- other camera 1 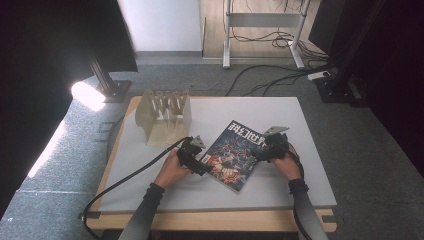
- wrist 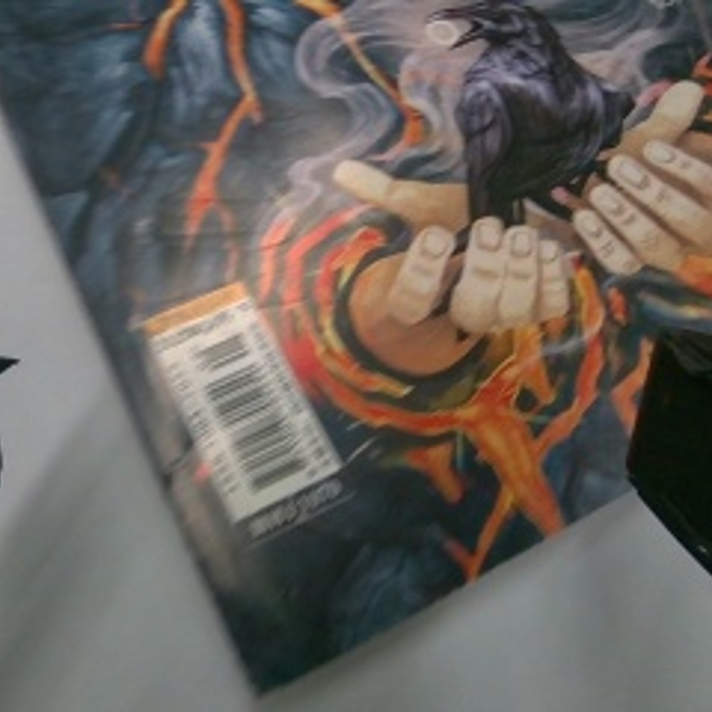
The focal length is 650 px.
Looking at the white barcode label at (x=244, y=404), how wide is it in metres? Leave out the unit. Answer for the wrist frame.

0.023

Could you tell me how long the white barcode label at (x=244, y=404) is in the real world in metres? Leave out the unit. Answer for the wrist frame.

0.043

